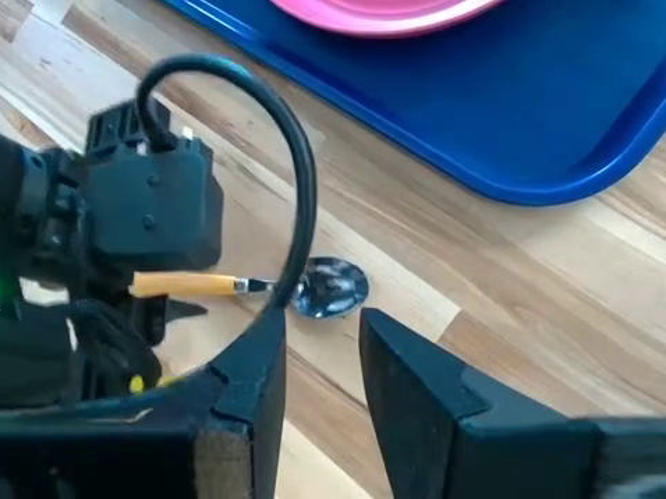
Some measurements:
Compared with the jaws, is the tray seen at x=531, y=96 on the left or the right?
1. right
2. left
1.
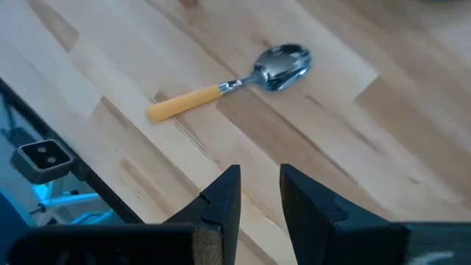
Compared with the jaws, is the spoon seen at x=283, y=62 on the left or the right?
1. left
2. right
2.
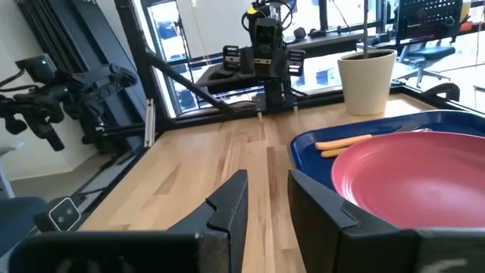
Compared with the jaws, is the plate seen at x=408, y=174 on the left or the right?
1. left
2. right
2.
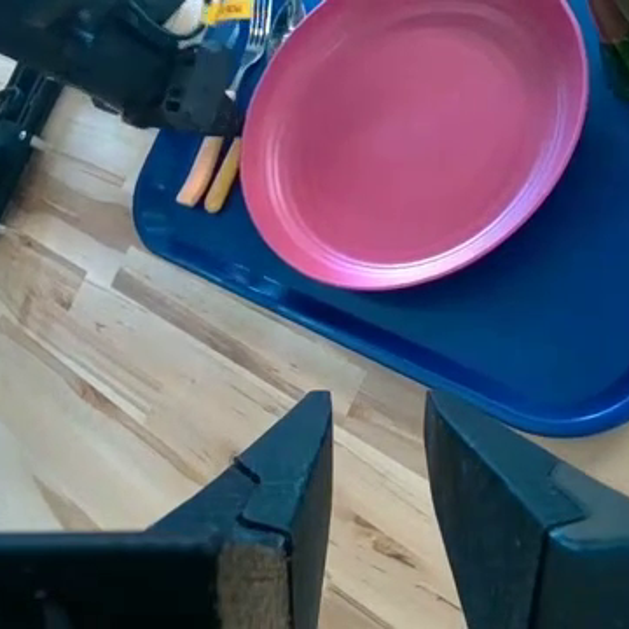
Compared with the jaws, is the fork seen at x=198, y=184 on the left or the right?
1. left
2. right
1.
